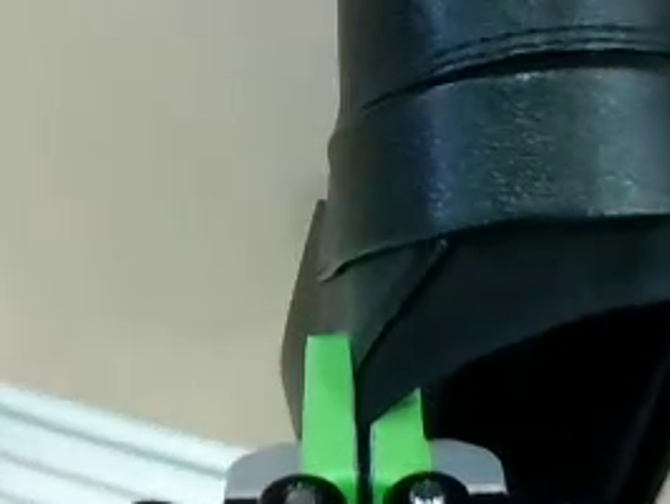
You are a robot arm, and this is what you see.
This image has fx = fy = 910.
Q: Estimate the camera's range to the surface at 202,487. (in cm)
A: 50.0 cm.
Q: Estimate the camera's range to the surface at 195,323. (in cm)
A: 31.2 cm.
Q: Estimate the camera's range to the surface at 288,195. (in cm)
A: 29.3 cm.
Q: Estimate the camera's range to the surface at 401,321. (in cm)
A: 12.2 cm.
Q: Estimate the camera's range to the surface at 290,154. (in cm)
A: 28.9 cm.
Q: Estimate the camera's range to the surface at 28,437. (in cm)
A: 50.5 cm.
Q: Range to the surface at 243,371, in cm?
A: 31.6 cm.
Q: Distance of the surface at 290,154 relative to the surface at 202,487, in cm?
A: 27.3 cm.
